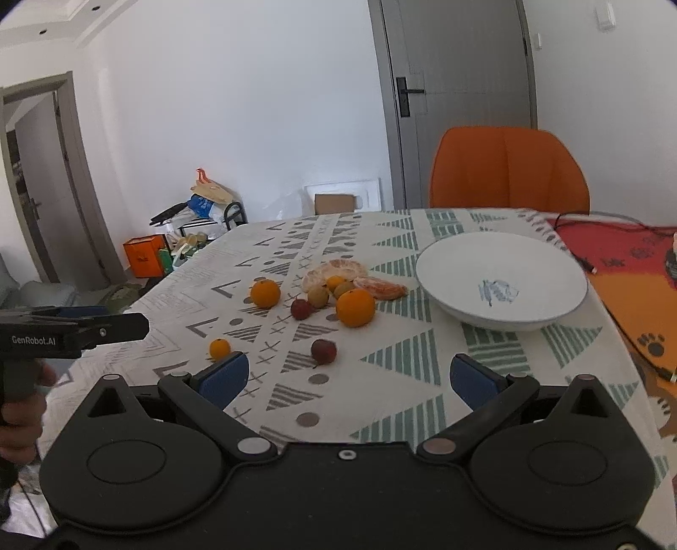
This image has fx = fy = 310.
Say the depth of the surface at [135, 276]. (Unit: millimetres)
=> 2360 millimetres.
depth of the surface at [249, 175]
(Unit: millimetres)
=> 1907 millimetres.
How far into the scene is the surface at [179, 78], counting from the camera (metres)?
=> 1.604 metres.
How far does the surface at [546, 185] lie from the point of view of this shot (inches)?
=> 29.1 inches.
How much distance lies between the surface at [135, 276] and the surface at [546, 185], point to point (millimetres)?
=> 2953 millimetres.
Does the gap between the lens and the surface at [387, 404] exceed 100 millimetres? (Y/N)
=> Y.
